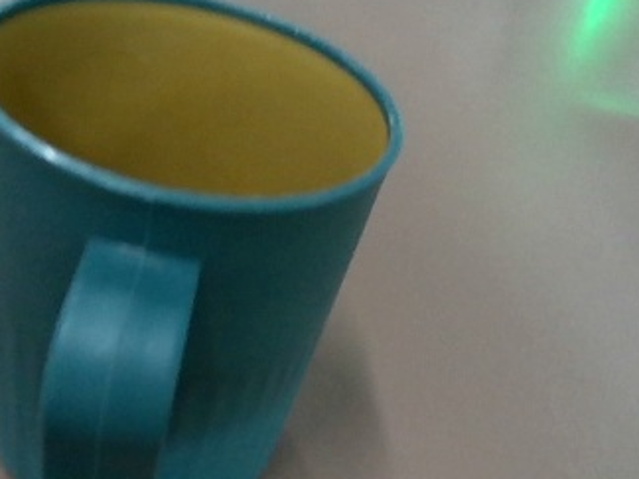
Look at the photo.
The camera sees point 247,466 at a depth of 16.9 centimeters.
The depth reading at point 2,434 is 15.7 centimeters.
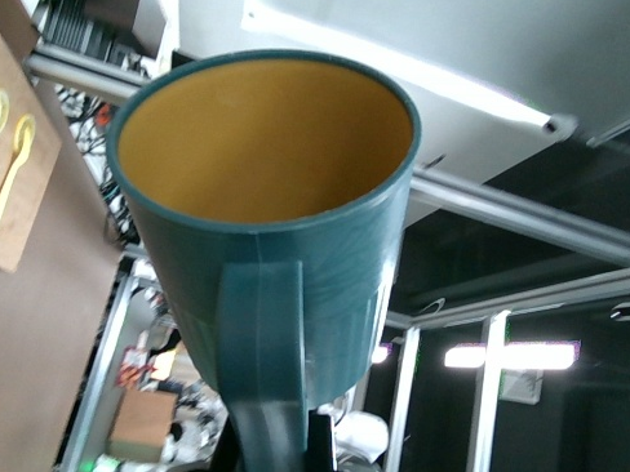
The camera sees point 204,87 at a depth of 13.1 centimeters.
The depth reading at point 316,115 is 13.8 centimeters.
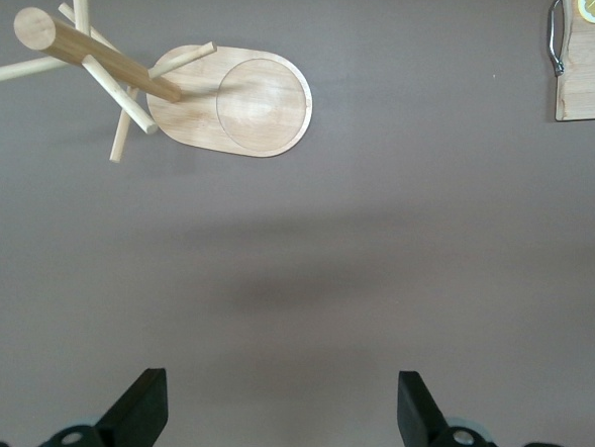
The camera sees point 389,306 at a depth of 58.9 centimeters.
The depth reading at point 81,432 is 10.7 centimeters.
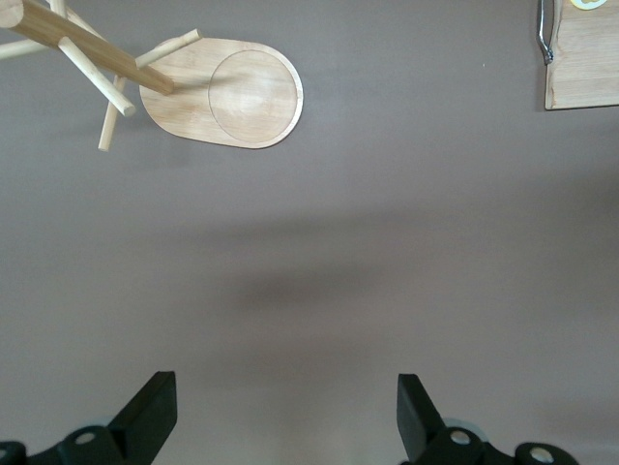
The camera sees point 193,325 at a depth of 58.6 centimeters.
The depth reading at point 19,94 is 50.1 centimeters.
